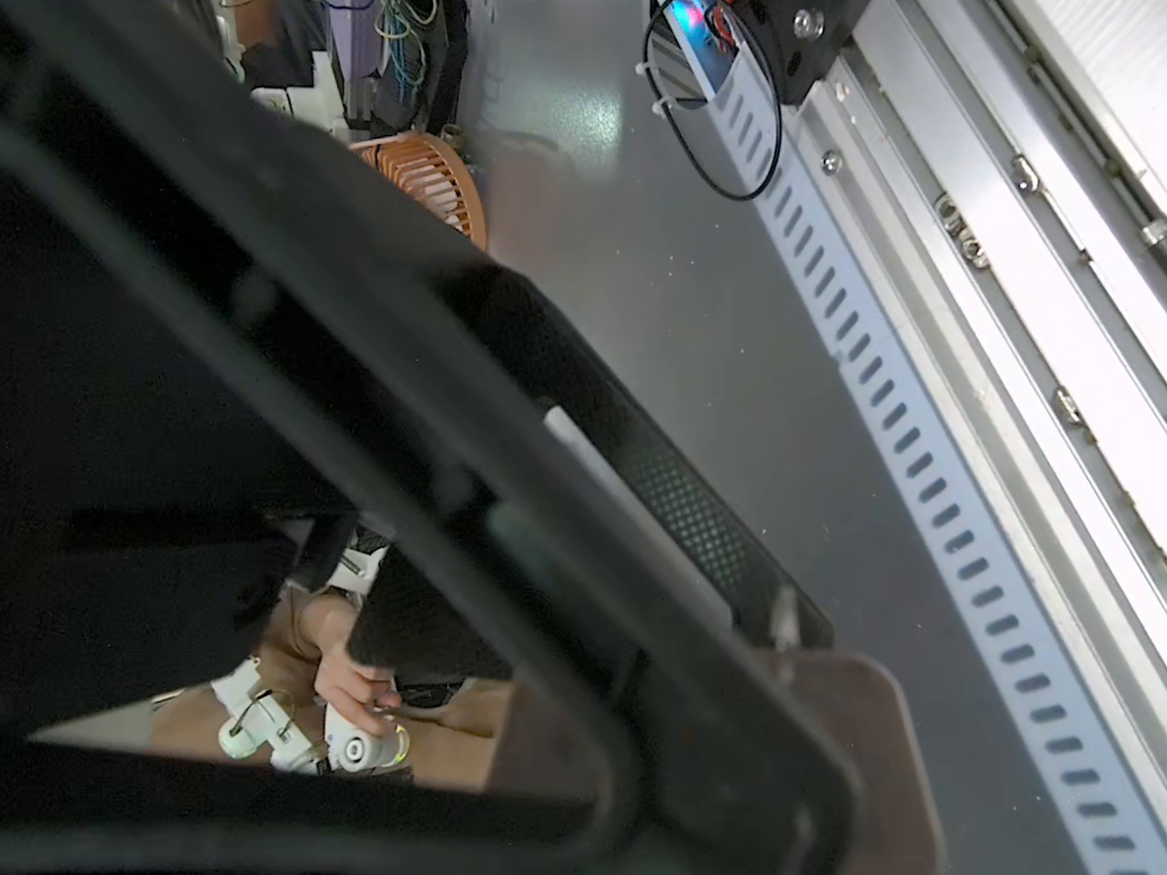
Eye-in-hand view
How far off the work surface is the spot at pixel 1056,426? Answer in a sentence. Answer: Its height is 0.0cm.
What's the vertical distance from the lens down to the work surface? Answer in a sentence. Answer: It's 23.4cm up.
